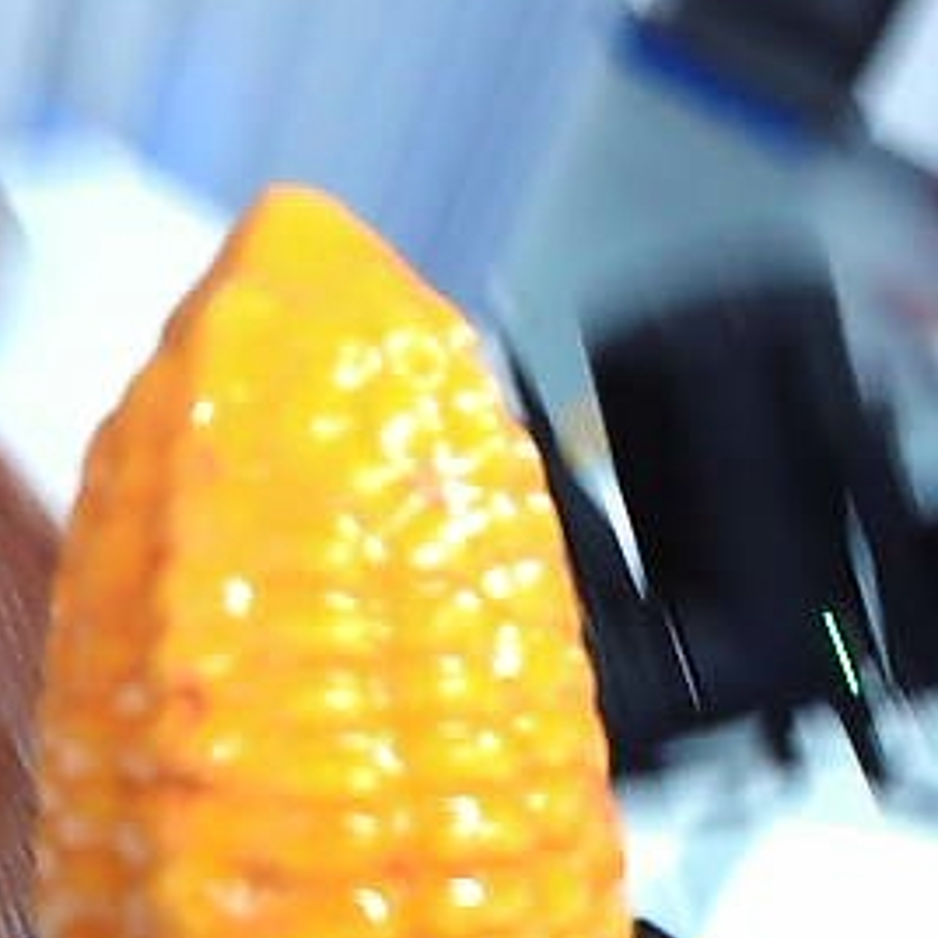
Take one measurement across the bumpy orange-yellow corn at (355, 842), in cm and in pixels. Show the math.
True size ≈ 3.9 cm
Edges: (45, 845), (619, 840)
Size in the image = √((619 − 45)² + (845 − 840)²) = 574 px
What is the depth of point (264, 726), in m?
0.10
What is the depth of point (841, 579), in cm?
35.4
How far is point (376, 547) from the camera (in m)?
0.10
